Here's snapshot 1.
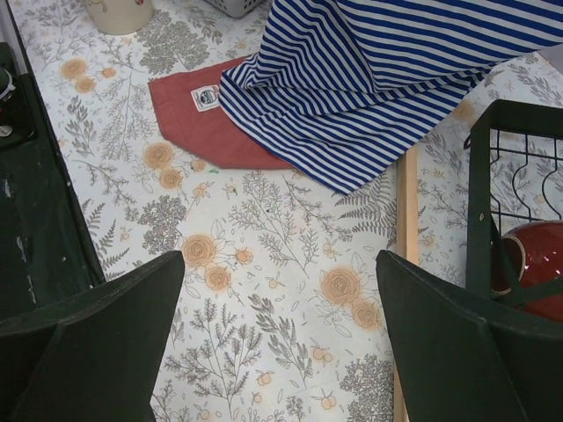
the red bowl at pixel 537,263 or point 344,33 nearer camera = The red bowl at pixel 537,263.
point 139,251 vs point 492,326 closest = Point 492,326.
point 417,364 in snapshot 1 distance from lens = 4.1 inches.
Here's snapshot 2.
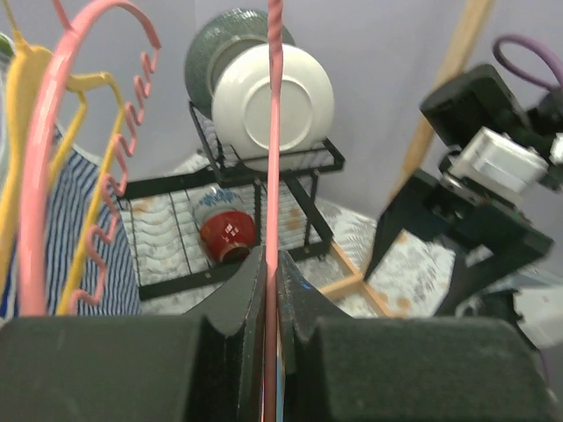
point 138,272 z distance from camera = 25.5 inches.
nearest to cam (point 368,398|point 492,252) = Point 368,398.
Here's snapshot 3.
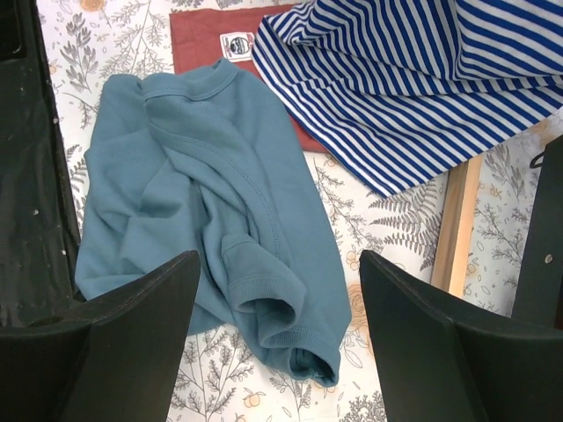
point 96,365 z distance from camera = 2.7 inches.
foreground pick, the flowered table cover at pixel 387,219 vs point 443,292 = Point 443,292.
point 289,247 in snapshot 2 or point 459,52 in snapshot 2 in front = Point 459,52 in snapshot 2.
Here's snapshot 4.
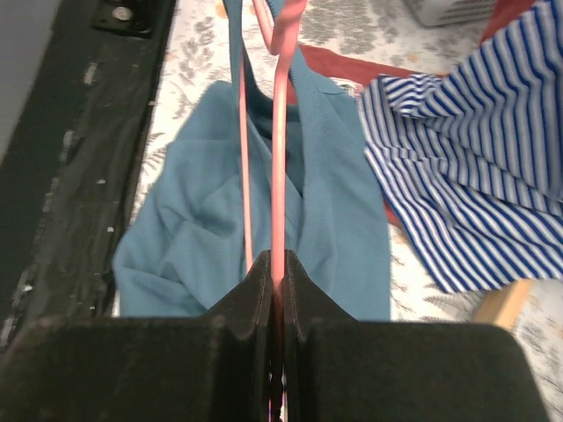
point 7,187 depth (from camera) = 12.7 inches.
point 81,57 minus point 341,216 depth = 2.9 inches.
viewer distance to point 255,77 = 15.7 inches.
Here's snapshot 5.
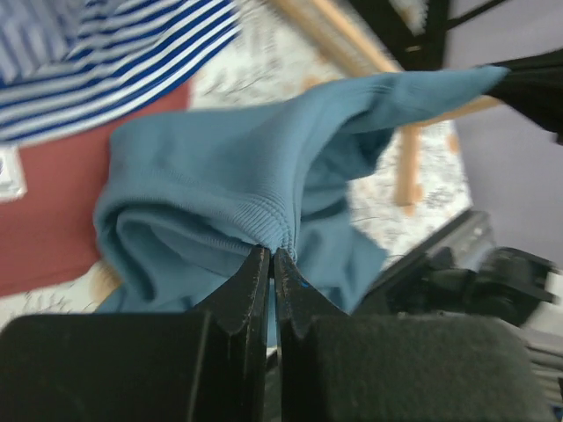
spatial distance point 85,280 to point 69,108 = 4.4 inches.
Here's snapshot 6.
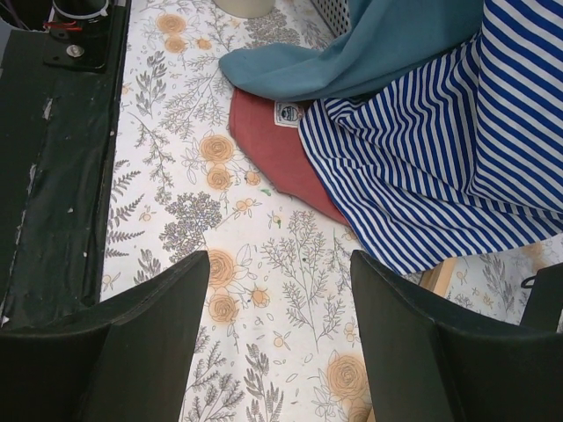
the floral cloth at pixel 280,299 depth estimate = 14.1 inches.
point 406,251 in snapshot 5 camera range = 18.9 inches.
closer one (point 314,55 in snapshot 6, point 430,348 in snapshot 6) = Point 430,348 in snapshot 6.
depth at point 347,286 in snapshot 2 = 24.9 inches.
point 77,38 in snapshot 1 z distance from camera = 21.3 inches.
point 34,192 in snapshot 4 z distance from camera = 12.8 inches.
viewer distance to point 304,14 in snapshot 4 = 17.4 inches.
